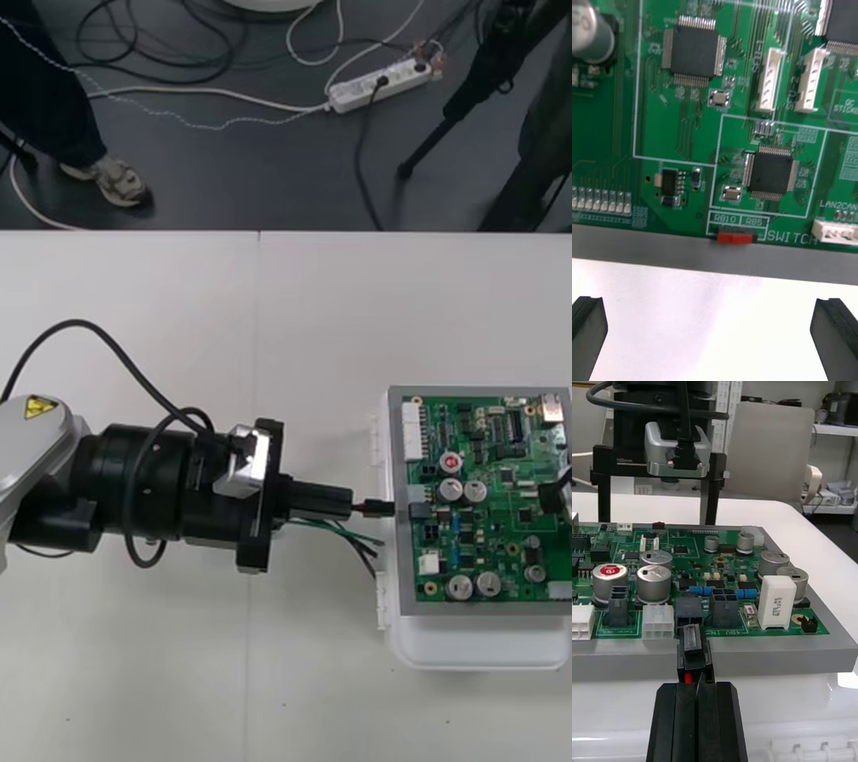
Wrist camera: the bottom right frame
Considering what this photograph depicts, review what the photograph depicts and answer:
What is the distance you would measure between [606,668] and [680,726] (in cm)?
6.4

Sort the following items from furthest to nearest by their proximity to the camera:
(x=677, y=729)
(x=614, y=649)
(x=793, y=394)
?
(x=793, y=394), (x=614, y=649), (x=677, y=729)

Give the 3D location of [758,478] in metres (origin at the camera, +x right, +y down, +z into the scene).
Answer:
(0.229, -0.487, 1.721)

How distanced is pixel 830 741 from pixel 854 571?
44.3cm

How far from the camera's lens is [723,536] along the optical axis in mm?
266

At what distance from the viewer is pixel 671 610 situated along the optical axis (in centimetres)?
16.1

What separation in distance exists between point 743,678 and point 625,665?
0.06 meters

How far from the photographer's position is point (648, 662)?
14.8 centimetres

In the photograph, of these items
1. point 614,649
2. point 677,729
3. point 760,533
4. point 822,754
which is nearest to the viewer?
point 677,729

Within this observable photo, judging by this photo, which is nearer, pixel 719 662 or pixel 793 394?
pixel 719 662

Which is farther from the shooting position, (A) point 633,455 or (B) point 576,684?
(A) point 633,455

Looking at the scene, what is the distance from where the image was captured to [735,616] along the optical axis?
0.17 meters

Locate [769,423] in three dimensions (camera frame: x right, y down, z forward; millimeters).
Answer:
(281, -771, 1680)

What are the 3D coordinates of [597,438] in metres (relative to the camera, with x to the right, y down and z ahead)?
(-0.574, -0.652, 1.566)

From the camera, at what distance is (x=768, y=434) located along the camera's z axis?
1.67 metres

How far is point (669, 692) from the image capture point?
105mm

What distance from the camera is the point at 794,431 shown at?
1672mm

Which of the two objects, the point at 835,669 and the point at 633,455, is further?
the point at 633,455

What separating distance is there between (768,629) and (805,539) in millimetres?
556

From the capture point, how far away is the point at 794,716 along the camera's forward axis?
177 mm

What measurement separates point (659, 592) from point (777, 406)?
71.51 inches

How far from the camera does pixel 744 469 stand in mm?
1706

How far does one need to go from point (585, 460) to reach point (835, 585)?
1.41 m
